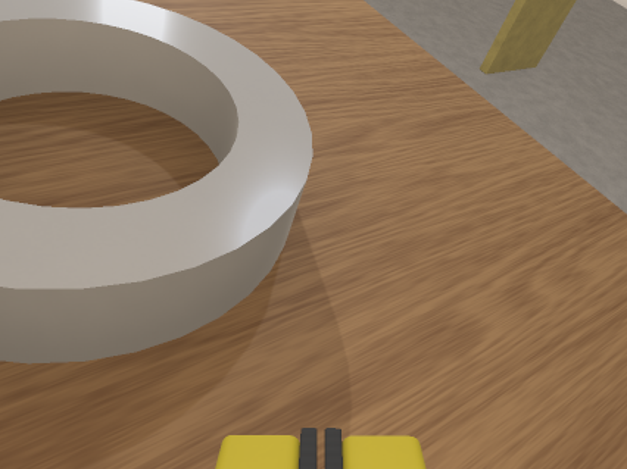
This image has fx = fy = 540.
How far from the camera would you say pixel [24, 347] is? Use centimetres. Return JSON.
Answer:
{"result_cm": 10.4}
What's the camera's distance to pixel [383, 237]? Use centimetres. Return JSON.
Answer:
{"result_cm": 16.1}
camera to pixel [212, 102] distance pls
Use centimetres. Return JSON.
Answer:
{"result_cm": 15.8}
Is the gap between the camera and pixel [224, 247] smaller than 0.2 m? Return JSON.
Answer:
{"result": true}
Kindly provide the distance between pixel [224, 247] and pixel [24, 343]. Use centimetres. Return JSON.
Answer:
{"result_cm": 4.1}
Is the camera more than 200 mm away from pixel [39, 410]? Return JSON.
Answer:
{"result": false}
